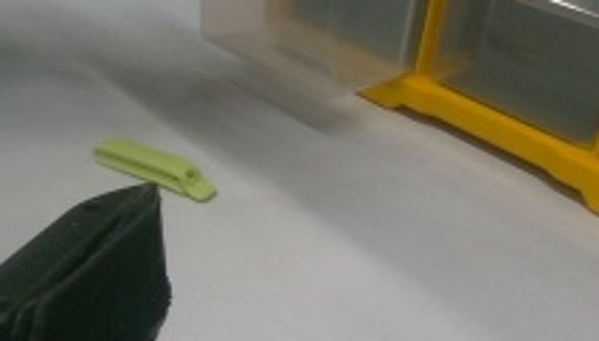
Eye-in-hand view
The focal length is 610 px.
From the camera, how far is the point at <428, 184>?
Roughly 32.3 cm.

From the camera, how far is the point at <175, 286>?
Roughly 24.5 cm.

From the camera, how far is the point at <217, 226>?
Roughly 27.9 cm.

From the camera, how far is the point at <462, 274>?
Roughly 26.2 cm.

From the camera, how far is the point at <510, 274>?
Roughly 26.4 cm.

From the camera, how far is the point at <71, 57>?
Roughly 42.3 cm.

